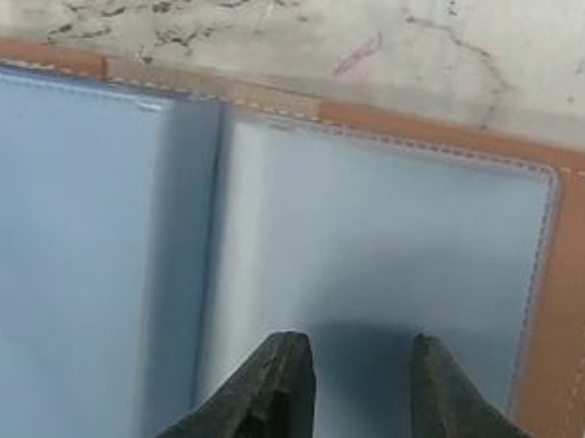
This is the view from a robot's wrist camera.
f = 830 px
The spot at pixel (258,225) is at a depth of 0.155m.
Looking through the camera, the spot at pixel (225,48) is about 0.158m away.
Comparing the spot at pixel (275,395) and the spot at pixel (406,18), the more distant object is the spot at pixel (406,18).
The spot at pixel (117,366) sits 0.160m from the camera.
